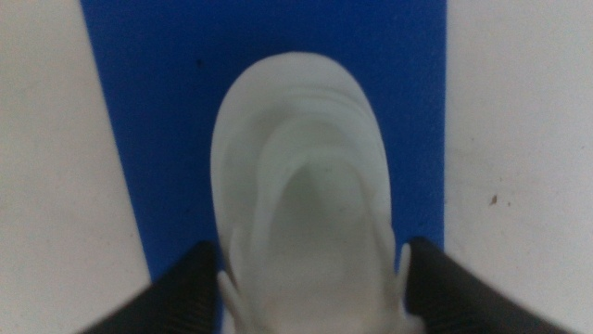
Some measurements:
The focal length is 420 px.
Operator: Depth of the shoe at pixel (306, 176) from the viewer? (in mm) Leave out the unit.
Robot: 120
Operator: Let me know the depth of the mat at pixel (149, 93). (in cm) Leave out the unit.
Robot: 13.2
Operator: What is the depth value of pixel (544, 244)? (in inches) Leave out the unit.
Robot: 5.7
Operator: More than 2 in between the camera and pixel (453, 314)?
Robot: Yes.
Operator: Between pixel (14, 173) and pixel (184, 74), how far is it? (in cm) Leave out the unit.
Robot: 6.9
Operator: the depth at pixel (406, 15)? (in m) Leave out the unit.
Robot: 0.123
